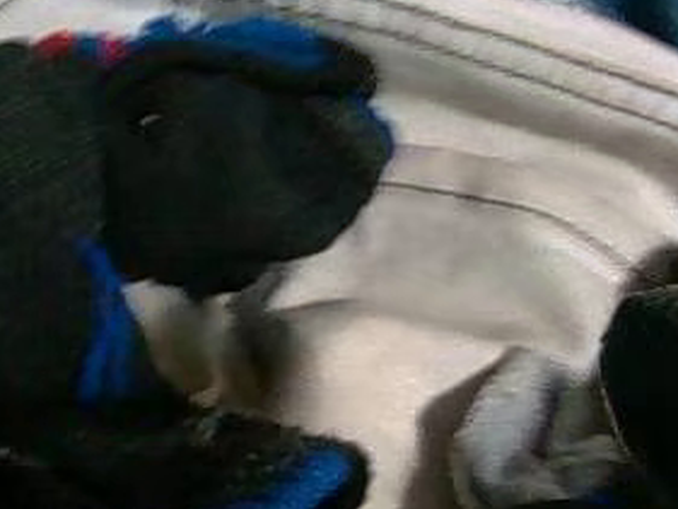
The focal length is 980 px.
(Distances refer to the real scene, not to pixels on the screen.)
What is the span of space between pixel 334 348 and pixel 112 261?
46 millimetres

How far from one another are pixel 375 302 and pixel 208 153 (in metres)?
0.045

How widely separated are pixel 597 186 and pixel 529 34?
0.104 feet

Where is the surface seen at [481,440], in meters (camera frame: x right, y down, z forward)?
(0.022, 0.030, 0.161)

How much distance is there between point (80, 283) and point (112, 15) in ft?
0.252

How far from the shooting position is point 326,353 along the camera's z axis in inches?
6.75

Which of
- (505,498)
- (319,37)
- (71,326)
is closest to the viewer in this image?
(71,326)

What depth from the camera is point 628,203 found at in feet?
0.630

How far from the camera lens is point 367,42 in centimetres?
18.7

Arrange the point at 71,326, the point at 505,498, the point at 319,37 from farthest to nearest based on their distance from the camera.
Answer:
the point at 319,37, the point at 505,498, the point at 71,326

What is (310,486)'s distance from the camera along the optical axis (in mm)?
95

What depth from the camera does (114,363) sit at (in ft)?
0.409

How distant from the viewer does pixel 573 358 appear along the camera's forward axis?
6.97 inches

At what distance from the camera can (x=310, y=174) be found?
171 mm

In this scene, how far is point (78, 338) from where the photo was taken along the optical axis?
123mm

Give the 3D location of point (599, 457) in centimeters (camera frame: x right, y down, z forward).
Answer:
(3.9, 3.1, 15.4)

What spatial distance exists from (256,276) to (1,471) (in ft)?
0.274

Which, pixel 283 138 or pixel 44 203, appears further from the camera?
pixel 283 138

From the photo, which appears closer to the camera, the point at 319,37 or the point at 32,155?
the point at 32,155

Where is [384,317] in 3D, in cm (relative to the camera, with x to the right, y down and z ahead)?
(0.8, 1.1, 17.9)

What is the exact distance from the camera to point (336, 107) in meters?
0.177

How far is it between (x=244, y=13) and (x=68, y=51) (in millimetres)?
41
